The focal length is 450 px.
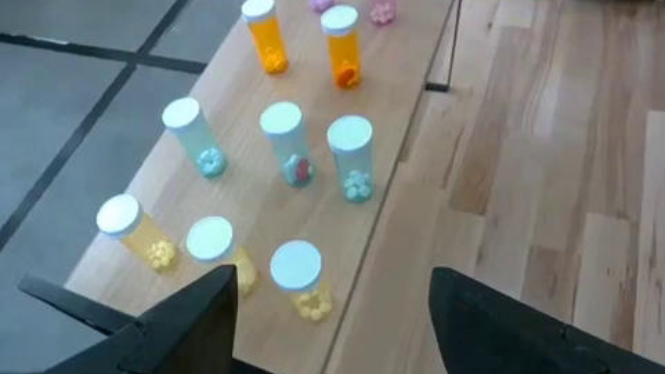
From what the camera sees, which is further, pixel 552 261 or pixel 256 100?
pixel 552 261

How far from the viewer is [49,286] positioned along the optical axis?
269mm

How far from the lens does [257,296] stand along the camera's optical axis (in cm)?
28.3

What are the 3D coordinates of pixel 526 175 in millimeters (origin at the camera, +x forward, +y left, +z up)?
(475, -198, 11)

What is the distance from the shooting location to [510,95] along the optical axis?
536 mm

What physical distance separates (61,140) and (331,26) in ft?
6.266

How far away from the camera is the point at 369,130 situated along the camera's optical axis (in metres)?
0.265

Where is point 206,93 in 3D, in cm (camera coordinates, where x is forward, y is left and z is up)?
(39.6, 11.3, 8.3)

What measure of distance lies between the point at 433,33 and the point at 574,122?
8.43 inches

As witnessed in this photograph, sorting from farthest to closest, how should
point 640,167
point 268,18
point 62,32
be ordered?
point 62,32 > point 640,167 > point 268,18

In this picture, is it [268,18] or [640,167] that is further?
[640,167]

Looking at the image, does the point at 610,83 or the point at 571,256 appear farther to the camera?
the point at 610,83

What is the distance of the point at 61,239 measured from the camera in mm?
1559

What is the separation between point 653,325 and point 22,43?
2.830 meters

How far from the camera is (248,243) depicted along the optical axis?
30.5cm

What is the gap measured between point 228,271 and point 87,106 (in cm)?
215.1

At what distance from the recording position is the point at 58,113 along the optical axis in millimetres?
1931

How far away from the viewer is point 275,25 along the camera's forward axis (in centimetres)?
36.6

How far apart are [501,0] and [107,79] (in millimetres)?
1895

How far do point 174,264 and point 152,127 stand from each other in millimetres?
1663

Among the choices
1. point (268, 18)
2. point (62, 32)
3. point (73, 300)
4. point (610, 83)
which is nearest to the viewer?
point (73, 300)

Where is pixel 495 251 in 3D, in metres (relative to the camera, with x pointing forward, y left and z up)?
(0.434, -0.154, -0.062)

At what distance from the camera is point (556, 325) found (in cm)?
7.8
